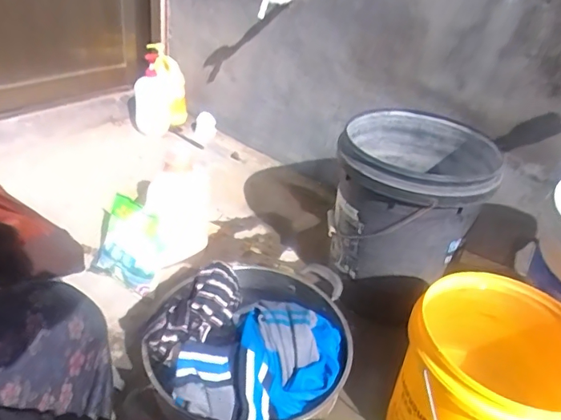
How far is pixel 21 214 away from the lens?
1096 millimetres

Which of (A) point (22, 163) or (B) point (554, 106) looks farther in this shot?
(A) point (22, 163)

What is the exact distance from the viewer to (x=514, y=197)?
44.66 inches

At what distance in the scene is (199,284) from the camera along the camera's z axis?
2.870ft

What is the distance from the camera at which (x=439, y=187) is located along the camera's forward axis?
829 millimetres

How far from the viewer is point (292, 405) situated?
719 millimetres

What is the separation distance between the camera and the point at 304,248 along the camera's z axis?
132.8 cm

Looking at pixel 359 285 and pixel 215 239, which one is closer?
pixel 359 285

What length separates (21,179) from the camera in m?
1.388

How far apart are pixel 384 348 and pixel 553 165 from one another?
1.790 feet

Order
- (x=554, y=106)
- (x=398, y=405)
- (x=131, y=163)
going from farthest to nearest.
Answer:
(x=131, y=163) → (x=554, y=106) → (x=398, y=405)

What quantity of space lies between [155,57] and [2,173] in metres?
0.600

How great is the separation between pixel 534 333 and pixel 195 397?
53.5cm

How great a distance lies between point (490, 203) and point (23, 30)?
1.394 m

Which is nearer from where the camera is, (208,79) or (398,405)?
(398,405)

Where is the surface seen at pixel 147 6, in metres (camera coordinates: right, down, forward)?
(-0.450, -0.689, 1.661)

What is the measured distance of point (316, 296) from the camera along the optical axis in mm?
911

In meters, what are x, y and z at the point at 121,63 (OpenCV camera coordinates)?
(-0.549, -0.504, 1.689)

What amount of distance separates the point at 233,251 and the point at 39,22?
3.066 feet

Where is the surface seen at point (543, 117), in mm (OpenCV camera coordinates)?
(570, -200, 1060)

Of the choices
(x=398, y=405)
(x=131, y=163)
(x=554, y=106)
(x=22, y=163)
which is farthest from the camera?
(x=131, y=163)

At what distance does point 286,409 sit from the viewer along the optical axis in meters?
0.704

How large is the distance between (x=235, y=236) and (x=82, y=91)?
0.800 meters
